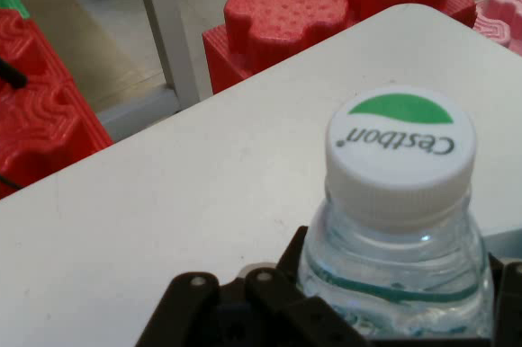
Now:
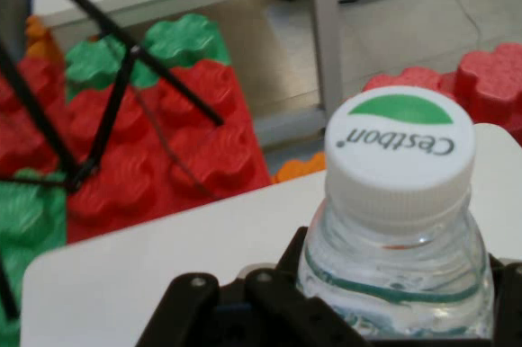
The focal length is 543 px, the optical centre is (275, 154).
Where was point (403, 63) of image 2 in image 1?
hidden
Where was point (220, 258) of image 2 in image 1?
[45, 273]
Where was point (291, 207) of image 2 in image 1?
[158, 163]
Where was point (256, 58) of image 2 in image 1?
[78, 50]
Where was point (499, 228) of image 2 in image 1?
[471, 123]
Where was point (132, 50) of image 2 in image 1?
out of view
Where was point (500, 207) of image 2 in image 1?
[462, 96]
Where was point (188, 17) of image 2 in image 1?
out of view
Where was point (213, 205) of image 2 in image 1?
[21, 190]
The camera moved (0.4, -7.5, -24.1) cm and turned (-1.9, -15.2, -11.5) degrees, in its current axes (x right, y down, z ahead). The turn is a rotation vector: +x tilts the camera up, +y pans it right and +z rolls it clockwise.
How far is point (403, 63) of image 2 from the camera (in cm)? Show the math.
Same point in image 1: hidden, so can't triangulate
Depth by eye ≈ 167.4 cm
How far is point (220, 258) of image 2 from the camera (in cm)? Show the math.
Same point in image 1: (45, 273)
Lens distortion: small
Corrected for the turn = (45, 273) rotated by (1.9, 15.2, 11.5) degrees = (186, 216)
Disparity in y = 216 - 258 = -42 px
Pixels from centre = 216 - 154 = 62 px
Depth = (focal length * move down - pixels from centre * move ahead) / disparity = (543 * (-7.5) - 62 * (-24.1)) / (-42) = (-4072.5 - (-1494.2)) / (-42) = -2578.3 / (-42) = 61.4 cm
